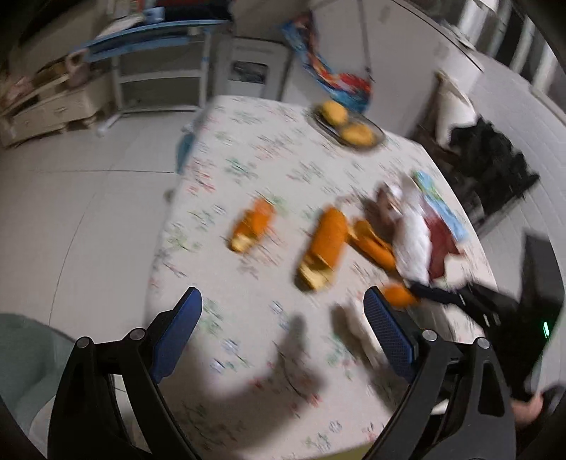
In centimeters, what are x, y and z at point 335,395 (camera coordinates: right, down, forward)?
(4.0, 12.3, 12.5)

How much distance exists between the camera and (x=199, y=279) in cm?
15.7

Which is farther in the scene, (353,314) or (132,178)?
(132,178)

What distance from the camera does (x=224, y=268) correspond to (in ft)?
0.552

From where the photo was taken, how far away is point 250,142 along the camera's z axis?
272mm

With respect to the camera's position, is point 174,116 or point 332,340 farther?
point 174,116

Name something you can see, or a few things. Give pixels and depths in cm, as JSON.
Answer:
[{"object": "short peel", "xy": [253, 226], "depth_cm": 17.6}, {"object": "long peel", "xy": [324, 249], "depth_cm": 17.8}]

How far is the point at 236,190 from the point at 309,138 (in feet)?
0.528

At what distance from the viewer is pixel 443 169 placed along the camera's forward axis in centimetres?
104.4

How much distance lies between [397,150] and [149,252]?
72.4 cm

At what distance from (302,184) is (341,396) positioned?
21.7cm

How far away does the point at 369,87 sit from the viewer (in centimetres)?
91.8

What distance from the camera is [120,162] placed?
759 mm

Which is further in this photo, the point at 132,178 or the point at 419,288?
the point at 132,178

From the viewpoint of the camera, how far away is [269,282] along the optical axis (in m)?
0.171

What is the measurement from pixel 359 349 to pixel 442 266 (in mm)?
136

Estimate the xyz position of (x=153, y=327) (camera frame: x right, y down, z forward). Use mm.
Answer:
(-53, 40, 72)

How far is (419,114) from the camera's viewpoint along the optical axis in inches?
41.93
